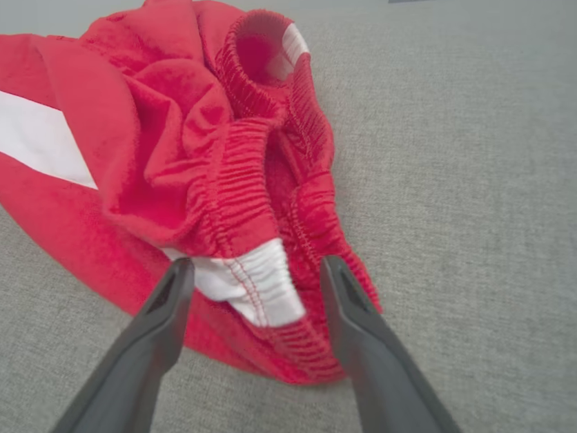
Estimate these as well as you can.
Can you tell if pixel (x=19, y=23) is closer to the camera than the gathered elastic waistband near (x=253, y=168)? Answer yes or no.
No

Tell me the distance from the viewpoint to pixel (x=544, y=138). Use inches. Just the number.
5.9

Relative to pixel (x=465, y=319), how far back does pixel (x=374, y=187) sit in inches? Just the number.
1.3

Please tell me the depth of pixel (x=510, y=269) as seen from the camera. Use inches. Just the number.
4.7

